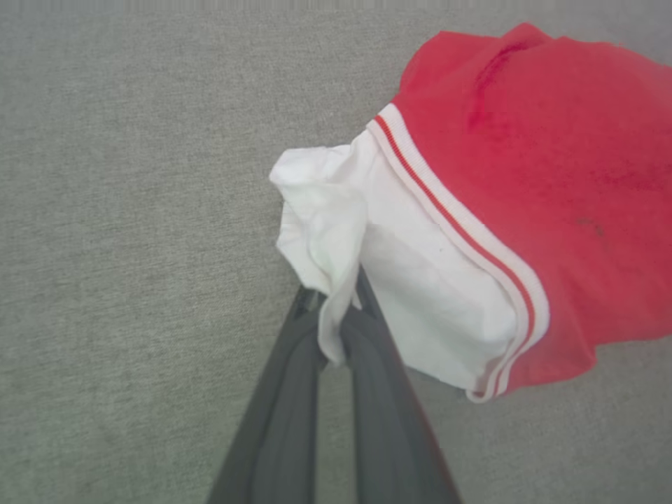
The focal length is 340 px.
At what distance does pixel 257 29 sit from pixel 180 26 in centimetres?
5.1

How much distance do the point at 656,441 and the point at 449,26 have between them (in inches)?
11.32

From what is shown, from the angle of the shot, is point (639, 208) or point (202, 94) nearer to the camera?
point (639, 208)

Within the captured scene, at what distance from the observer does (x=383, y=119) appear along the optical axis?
16.3cm

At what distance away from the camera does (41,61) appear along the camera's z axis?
0.205m

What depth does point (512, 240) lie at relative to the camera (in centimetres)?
14.7

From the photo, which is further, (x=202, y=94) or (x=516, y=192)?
(x=202, y=94)

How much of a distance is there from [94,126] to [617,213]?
11.00 inches

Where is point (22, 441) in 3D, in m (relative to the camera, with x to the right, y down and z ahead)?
(-0.126, 0.076, 0.136)

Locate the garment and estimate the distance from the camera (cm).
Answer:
(603, 175), 16.0 cm

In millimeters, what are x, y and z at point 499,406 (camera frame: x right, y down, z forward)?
(78, 73, 160)

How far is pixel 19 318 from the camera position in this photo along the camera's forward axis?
5.88 inches

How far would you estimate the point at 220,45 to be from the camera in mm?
219

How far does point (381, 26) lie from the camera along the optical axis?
0.782 feet

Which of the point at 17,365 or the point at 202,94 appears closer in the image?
the point at 17,365

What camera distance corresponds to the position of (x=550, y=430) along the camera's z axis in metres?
0.161

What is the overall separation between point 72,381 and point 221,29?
224 millimetres

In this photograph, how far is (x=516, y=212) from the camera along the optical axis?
157mm
